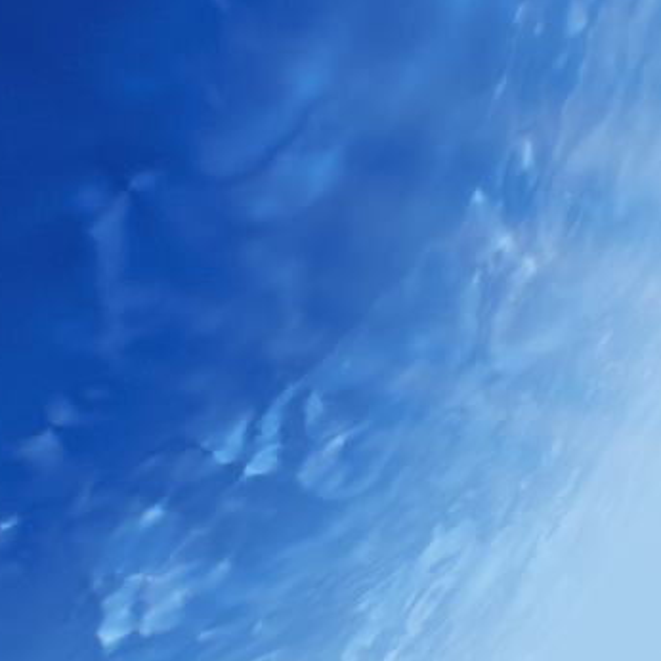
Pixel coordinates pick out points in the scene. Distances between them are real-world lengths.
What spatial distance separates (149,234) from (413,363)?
7.89 metres

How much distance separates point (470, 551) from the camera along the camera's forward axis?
24.9 meters

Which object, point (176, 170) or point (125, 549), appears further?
point (125, 549)

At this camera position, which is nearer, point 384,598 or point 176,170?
point 176,170

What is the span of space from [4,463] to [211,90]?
5.54 meters

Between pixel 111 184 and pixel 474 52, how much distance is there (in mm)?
6944

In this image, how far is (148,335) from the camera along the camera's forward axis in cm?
892

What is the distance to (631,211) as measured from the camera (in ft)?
65.0

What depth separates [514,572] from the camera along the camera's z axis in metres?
32.7

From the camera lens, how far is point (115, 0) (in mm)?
6981

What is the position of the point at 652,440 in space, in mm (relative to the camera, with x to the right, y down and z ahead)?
(23422, 8191, 43352)

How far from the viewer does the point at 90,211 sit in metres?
7.64

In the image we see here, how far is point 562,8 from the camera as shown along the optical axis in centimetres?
1258

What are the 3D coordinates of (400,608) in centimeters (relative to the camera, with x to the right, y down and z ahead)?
(268, 1069, 2200)

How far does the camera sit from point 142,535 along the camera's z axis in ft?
34.6

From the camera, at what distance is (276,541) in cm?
1373

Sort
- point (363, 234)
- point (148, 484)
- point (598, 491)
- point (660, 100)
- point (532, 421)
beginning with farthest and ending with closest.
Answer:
point (598, 491), point (532, 421), point (660, 100), point (363, 234), point (148, 484)

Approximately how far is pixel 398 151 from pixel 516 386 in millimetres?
11258

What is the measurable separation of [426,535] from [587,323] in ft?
30.9

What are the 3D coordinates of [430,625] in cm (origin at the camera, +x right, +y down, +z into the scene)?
(458, 1348, 2602)

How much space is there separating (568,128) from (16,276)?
40.6 ft

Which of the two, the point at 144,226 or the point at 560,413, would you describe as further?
the point at 560,413

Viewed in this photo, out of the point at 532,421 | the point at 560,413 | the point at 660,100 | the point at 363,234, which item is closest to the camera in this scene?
the point at 363,234
